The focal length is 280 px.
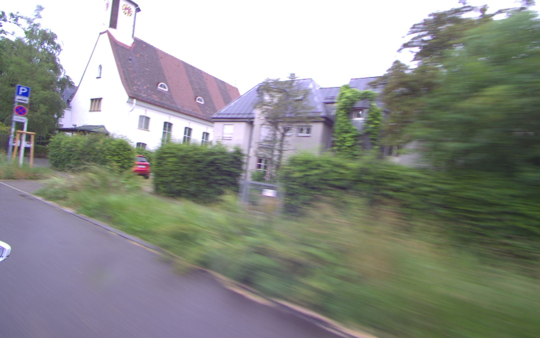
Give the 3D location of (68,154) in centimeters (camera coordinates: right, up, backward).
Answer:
(-1260, 131, -1724)

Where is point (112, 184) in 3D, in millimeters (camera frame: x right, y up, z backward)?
(-4868, -236, -8508)

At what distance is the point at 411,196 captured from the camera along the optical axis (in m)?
6.41

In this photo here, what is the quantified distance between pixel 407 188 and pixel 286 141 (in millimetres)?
14873

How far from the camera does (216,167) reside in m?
10.2

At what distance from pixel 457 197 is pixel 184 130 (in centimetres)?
2874

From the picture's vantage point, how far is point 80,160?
16274 millimetres

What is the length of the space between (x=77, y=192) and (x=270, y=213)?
6.08m

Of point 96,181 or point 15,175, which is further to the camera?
point 15,175

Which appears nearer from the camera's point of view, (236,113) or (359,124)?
(359,124)

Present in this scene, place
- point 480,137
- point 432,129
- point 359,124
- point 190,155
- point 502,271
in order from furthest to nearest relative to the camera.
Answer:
point 359,124 > point 190,155 > point 432,129 > point 480,137 > point 502,271

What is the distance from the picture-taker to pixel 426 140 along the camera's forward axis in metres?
6.91

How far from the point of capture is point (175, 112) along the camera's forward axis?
29.2 metres

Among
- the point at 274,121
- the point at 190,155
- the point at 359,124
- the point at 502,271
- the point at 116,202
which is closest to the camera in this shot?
the point at 502,271

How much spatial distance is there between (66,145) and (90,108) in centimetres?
1418

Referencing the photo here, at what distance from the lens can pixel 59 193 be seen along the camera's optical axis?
7950 mm

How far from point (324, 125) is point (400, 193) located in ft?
44.9

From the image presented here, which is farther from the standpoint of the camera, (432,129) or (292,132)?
(292,132)

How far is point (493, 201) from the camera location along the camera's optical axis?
216 inches

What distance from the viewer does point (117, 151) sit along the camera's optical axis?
14.2m

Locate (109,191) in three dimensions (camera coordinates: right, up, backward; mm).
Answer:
(-4538, -390, -7781)

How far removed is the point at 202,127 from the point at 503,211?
30639 millimetres

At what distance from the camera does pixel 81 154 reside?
634 inches
